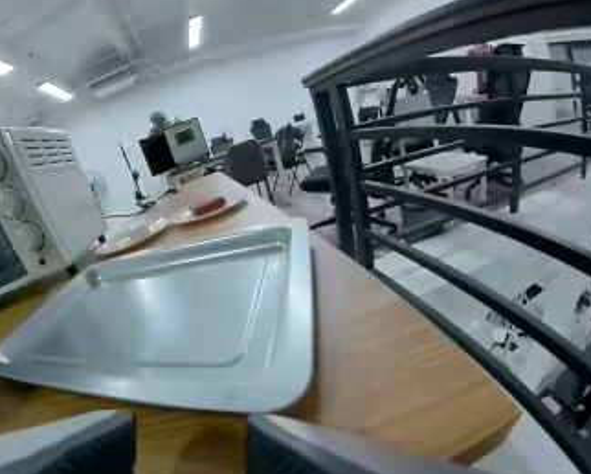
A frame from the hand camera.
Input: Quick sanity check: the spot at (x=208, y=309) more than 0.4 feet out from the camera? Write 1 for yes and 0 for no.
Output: 1
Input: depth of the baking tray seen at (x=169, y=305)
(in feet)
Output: approx. 0.7 feet
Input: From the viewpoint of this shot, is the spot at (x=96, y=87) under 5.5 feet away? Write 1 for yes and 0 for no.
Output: 0
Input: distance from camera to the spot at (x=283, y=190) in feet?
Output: approx. 11.6 feet
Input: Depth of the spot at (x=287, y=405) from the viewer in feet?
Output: approx. 0.4 feet
